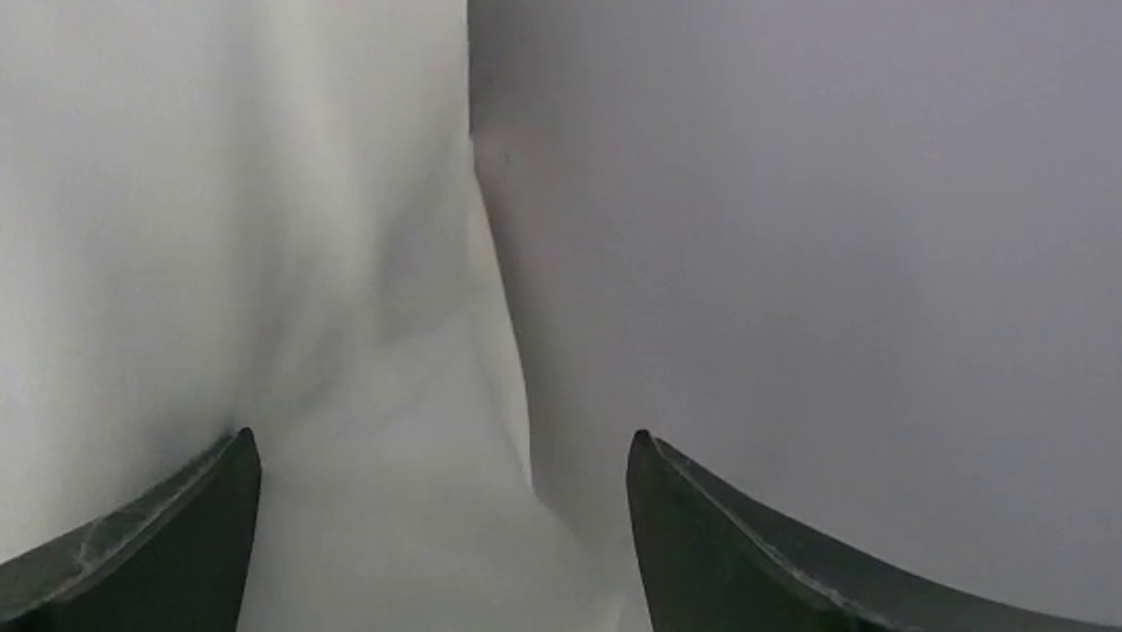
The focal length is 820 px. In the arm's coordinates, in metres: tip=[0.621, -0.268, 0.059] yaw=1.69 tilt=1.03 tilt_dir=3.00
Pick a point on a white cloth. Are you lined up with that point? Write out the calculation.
White cloth: pixel (101, 155)
Going straight down, the gripper lands at: (411, 456)
Gap right in the image ~ -0.059 m
Gap up in the image ~ 0.050 m
Image right, in the arm's axes = (cos(yaw), sin(yaw)) = (cos(1.69), sin(1.69)) = (-0.119, 0.993)
Image up, in the arm's axes = (-sin(yaw), cos(yaw)) = (-0.993, -0.119)
Move = gap right * image right + gap up * image up = -0.059 * (-0.119, 0.993) + 0.050 * (-0.993, -0.119) = (-0.043, -0.065) m
Goal = tip + move = (0.621, -0.268) + (-0.043, -0.065) = (0.578, -0.333) m
Length of the move = sqrt((-0.043)**2 + (-0.065)**2) = 0.078 m
Lined up (within 0.02 m)? 0.078 >= 0.02, so no
